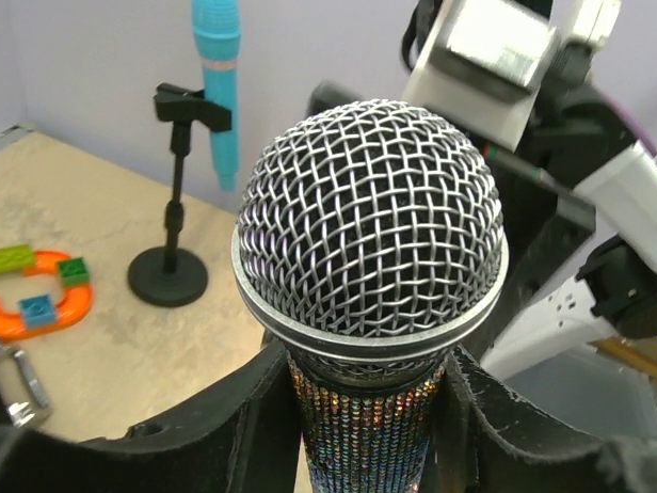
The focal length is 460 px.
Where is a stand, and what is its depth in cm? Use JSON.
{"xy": [169, 272], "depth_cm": 66.7}
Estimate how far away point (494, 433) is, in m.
0.068
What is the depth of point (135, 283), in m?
0.638
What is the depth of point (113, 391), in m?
0.548
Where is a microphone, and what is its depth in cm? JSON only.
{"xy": [369, 253], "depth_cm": 7.1}
